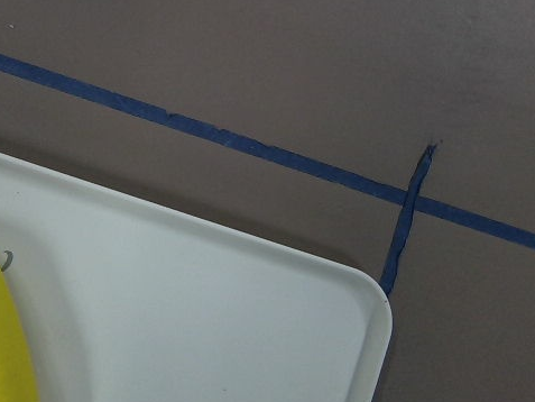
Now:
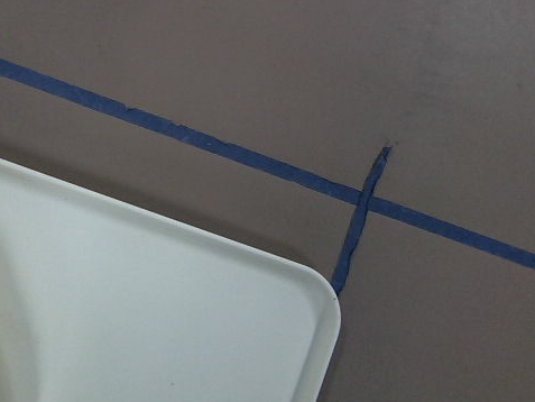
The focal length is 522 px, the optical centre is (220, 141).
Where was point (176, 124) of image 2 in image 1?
[219, 128]
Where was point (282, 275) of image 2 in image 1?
[330, 278]
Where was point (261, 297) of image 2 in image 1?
[310, 300]
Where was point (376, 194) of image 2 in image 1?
[422, 194]
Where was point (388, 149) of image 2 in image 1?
[433, 148]
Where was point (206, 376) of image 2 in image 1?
[258, 382]
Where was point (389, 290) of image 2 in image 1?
[439, 290]
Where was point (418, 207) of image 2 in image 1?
[465, 205]
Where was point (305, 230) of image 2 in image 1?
[352, 232]
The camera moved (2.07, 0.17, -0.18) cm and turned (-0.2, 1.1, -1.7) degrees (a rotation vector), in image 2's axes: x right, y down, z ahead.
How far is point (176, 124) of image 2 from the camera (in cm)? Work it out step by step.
Match in image 1: (219, 128)
Lens distortion: small
With the camera's turn undone = (219, 128) rotated by (0.2, -1.1, 1.7) degrees = (209, 126)
Parallax in x = 209 - 176 = 33 px
Pixels from centre = 209 - 220 = -11 px
Depth = (focal length × move right - pixels from centre × move ahead) / parallax = (522 × 2.07 - (-11) × (-0.18)) / 33 = (1080.54 - 1.98) / 33 = 1078.56 / 33 = 32.7 cm
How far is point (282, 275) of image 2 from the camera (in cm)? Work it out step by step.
Match in image 1: (330, 278)
Lens distortion: small
With the camera's turn undone = (330, 278) rotated by (0.2, -1.1, 1.7) degrees = (315, 279)
Parallax in x = 315 - 282 = 33 px
Pixels from centre = 315 - 220 = 95 px
Depth = (focal length × move right - pixels from centre × move ahead) / parallax = (522 × 2.07 - 95 × (-0.18)) / 33 = (1080.54 - (-17.1)) / 33 = 1097.64 / 33 = 33.3 cm
